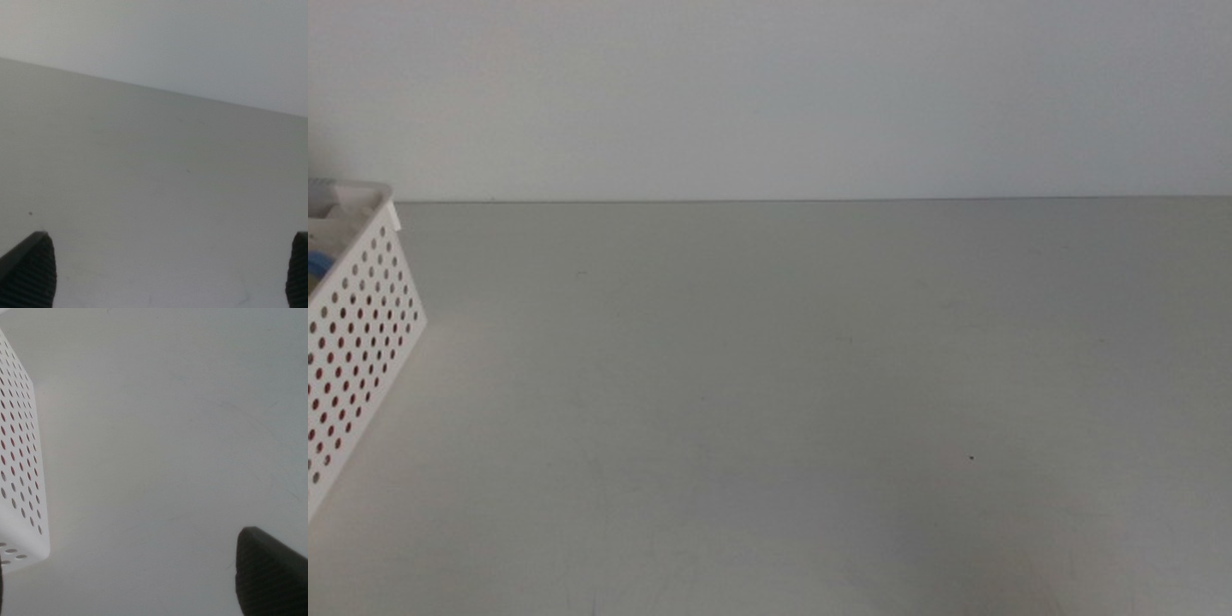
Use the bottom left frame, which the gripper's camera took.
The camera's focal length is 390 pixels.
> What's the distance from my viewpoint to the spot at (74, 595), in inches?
Roughly 11.7 inches from the viewpoint.
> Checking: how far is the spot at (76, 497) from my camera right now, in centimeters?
It's roughly 35.0 centimeters from the lens.
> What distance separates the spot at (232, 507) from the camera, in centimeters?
30.8 centimeters.
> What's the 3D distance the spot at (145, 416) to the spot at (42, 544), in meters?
0.157 meters or so.
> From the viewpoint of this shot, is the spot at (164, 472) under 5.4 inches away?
No
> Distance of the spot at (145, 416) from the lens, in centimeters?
The depth is 38.4 centimeters.
